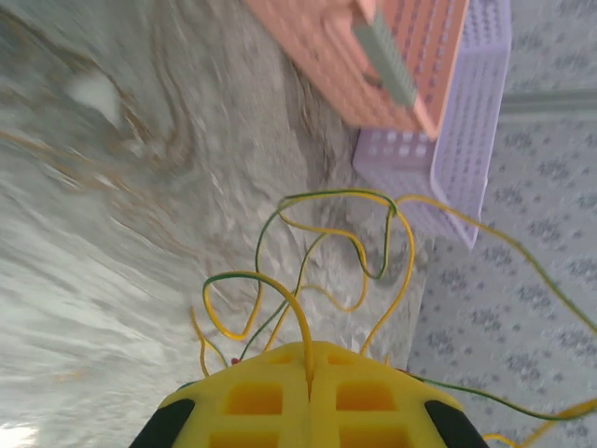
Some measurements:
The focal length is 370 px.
**is the spot at (428, 414) more distant from the lens than the spot at (175, 268)**
No.

**is the spot at (498, 188) more distant from the lens than the spot at (232, 339)**
Yes.

**is the spot at (19, 287) more distant from the lens than the spot at (519, 308)**
No.

**What is the distance between the camera and the spot at (176, 98) in millimetres?**
192 mm.

**Next, the distance between the spot at (498, 188) and the spot at (176, 98). (in millimetres)**
664 mm.

